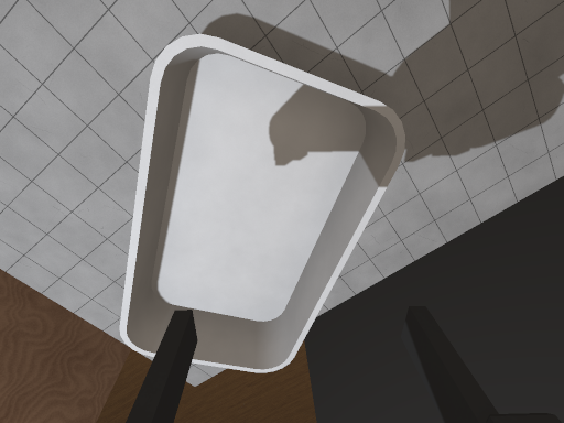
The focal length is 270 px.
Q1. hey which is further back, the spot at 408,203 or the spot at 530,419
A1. The spot at 408,203

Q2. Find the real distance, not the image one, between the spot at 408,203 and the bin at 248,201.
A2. 0.16 meters

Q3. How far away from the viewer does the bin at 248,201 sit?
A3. 0.26 meters

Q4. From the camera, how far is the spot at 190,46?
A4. 0.15 meters

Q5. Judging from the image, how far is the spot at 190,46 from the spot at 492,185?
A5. 0.29 meters

